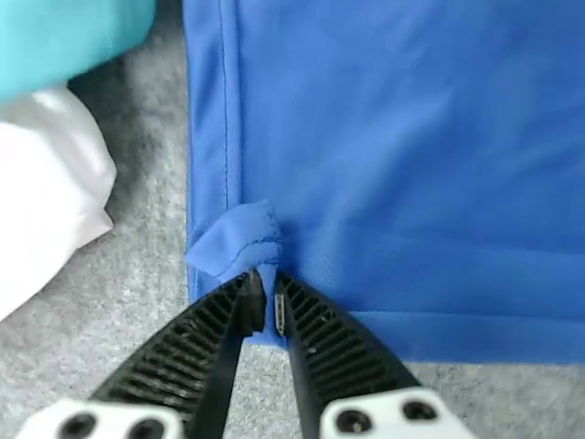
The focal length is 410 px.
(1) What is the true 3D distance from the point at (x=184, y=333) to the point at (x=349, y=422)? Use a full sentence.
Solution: The point at (x=184, y=333) and the point at (x=349, y=422) sit about 0.045 m from each other.
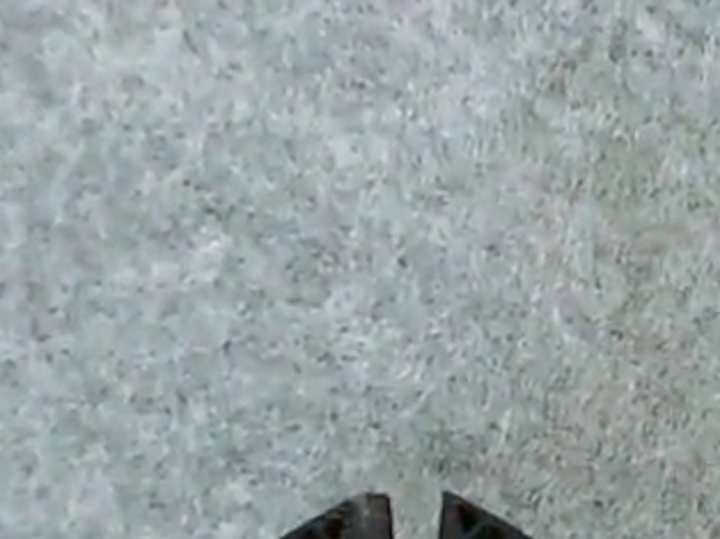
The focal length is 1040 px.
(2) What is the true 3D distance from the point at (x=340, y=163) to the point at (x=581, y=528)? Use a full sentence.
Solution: The point at (x=340, y=163) and the point at (x=581, y=528) sit about 0.069 m from each other.
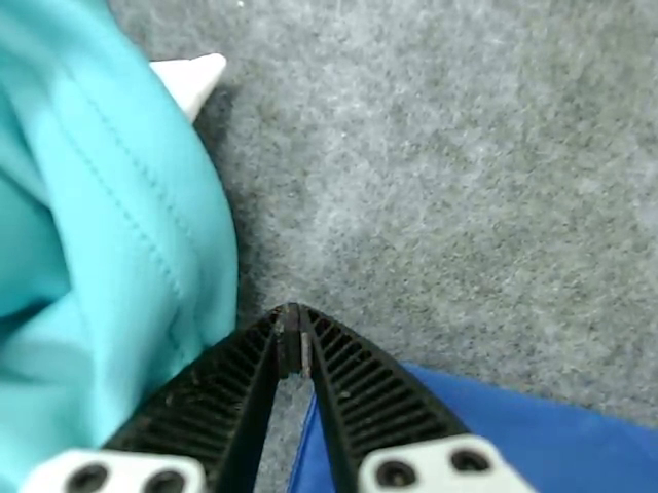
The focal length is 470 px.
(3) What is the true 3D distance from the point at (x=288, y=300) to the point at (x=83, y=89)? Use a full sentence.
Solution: The point at (x=288, y=300) and the point at (x=83, y=89) sit about 0.069 m from each other.
